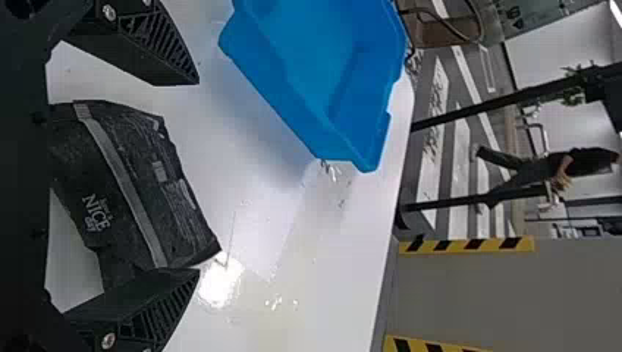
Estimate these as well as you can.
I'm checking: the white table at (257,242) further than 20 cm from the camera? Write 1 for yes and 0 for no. 1
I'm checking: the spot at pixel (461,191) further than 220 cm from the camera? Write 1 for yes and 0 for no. 1
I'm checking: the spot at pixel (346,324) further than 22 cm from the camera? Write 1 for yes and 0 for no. 1
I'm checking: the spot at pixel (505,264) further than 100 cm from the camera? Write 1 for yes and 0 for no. 1
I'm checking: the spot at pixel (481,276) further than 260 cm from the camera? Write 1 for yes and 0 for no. 0
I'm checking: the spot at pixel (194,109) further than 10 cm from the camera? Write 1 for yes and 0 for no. 1
